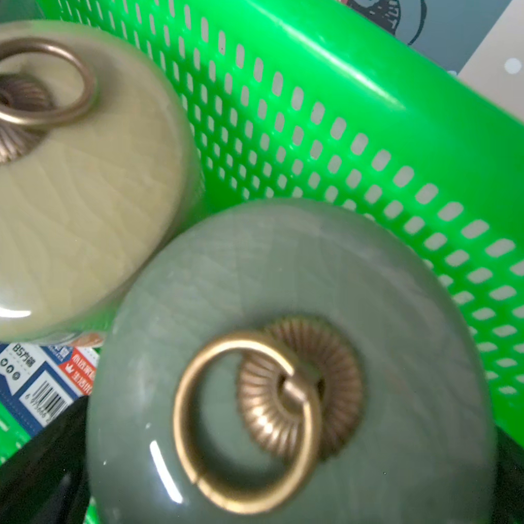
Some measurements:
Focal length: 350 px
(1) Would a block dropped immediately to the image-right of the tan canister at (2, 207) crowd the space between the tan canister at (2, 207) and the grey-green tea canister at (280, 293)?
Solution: yes
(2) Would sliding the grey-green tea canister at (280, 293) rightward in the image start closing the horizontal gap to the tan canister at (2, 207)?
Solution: no
